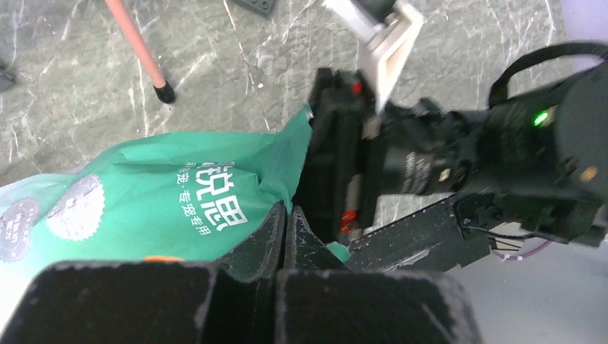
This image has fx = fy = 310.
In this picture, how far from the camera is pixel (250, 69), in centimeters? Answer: 41.2
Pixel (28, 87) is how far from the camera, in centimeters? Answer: 34.3
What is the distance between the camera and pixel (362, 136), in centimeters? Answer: 16.3
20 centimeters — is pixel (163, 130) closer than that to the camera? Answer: no
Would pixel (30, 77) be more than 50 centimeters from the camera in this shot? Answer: no
